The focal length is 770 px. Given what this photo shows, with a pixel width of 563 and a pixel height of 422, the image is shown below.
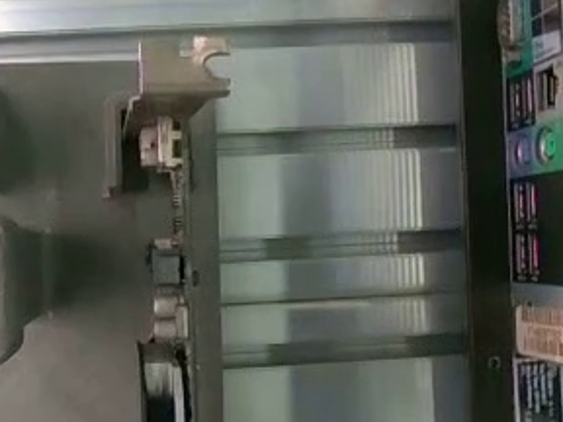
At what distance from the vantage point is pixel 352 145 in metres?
0.300

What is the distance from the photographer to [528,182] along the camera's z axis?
10.91 inches

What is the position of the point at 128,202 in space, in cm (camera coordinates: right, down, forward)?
(-5.6, -0.3, 27.7)

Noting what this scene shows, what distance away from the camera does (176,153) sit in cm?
20.3

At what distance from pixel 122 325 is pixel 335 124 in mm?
110

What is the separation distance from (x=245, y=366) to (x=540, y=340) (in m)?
0.102

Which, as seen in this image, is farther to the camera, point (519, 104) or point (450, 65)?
point (450, 65)

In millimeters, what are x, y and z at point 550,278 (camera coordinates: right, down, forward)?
(86, 23, 264)

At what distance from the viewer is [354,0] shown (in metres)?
0.302

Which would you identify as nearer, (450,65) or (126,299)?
(126,299)

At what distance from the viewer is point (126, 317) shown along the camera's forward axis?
10.84 inches

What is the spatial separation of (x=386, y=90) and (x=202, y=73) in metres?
0.152

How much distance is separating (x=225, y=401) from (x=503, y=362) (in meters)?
0.101

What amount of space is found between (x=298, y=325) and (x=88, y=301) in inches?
3.11

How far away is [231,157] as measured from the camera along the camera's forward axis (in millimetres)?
292

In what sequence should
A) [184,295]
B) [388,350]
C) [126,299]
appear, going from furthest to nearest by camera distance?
[388,350] → [126,299] → [184,295]

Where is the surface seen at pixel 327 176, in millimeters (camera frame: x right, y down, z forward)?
(16, -12, 297)

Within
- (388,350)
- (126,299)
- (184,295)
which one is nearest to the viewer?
(184,295)

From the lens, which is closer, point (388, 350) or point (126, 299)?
point (126, 299)

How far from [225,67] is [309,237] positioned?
0.071m

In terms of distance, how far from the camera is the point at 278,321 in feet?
0.957

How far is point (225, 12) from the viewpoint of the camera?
11.56 inches

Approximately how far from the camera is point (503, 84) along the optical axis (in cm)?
29.0
